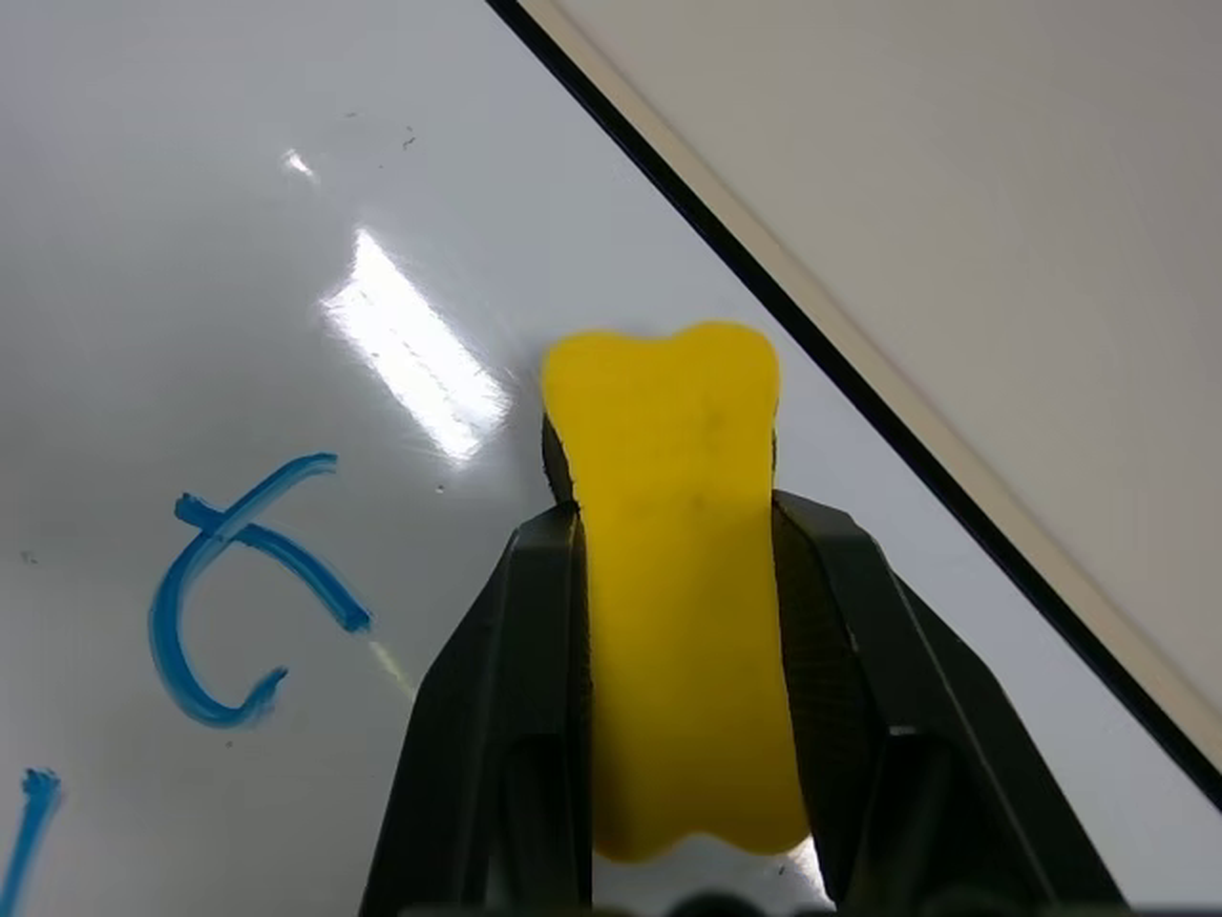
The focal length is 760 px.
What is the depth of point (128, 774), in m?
0.104
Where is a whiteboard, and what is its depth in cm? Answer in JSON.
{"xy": [308, 228], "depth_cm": 12.1}
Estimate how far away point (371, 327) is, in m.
0.120
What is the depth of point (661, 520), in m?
0.093
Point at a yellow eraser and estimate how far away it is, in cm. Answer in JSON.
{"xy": [663, 421], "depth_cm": 9.5}
